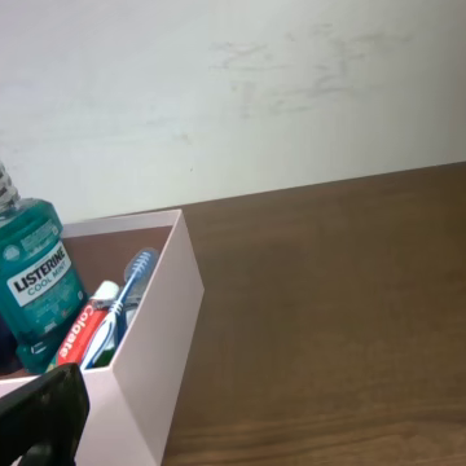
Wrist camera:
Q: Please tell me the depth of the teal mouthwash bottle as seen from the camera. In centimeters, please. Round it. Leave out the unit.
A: 30
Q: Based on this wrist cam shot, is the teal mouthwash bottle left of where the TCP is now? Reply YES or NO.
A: YES
